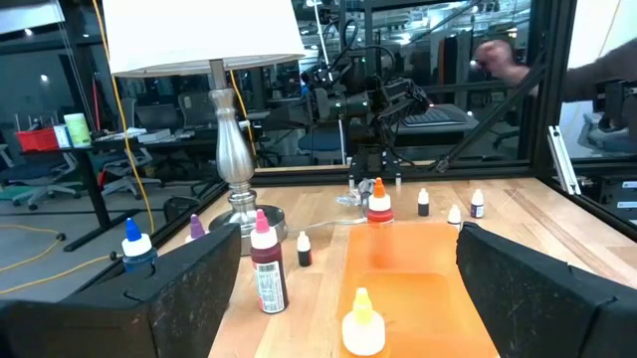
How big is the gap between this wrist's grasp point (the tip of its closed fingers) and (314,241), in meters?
0.408

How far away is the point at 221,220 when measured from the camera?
54.5cm

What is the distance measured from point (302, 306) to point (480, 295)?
0.995 ft

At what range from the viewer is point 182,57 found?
0.358 metres

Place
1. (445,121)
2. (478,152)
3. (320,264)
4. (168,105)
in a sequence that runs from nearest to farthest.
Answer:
(320,264), (478,152), (445,121), (168,105)

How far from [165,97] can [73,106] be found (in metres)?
1.401

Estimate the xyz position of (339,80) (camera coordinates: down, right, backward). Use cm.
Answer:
(-19.7, 3.6, -62.0)

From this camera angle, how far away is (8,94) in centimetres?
308.4

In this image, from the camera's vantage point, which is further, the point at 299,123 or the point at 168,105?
the point at 168,105

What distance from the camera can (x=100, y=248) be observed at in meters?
2.122

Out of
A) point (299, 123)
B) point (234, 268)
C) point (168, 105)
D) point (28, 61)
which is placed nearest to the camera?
point (234, 268)

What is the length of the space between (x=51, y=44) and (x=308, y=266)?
3.862 meters

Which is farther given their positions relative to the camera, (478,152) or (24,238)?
(24,238)

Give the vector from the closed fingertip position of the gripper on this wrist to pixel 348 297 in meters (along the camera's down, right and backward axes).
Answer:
(0.114, 0.022, -0.260)

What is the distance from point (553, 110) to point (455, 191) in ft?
0.881

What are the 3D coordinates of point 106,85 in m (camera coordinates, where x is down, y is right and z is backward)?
(-0.921, -2.037, -3.019)

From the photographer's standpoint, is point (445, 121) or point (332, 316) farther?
point (445, 121)

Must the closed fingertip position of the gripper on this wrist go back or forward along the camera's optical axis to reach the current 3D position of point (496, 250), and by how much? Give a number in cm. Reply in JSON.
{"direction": "back", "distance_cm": 2.6}

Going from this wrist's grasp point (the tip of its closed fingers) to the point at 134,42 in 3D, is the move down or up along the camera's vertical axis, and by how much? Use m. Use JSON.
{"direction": "up", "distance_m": 0.181}

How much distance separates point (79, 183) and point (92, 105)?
879mm

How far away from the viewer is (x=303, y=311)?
0.356 meters

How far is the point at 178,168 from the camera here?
133.53 inches

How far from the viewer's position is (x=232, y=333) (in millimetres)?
335

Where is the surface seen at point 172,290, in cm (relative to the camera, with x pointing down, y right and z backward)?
(2.2, -3.0, -6.5)

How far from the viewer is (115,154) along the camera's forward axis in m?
3.286

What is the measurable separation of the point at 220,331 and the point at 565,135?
80.2cm

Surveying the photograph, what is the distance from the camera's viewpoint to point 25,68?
9.997 feet
